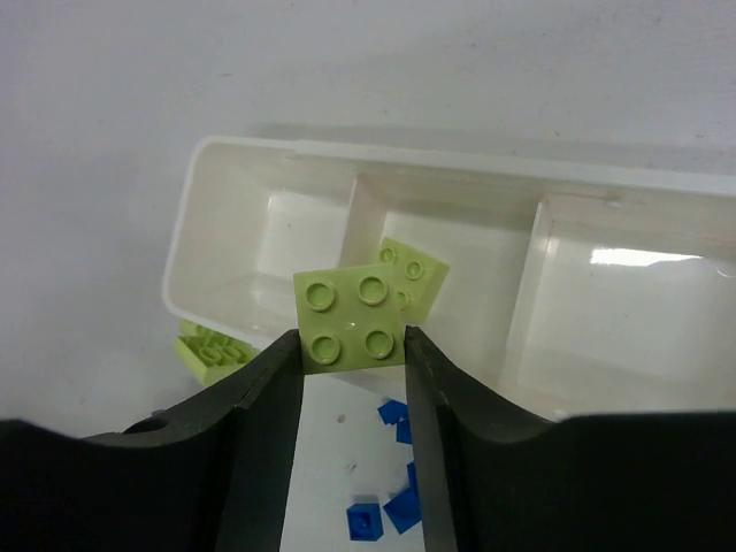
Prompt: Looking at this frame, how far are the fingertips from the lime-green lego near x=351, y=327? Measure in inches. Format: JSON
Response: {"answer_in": 0.6}

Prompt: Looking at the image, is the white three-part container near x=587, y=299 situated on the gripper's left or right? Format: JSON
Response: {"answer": "right"}

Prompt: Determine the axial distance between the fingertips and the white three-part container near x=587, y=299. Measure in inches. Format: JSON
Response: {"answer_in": 1.6}

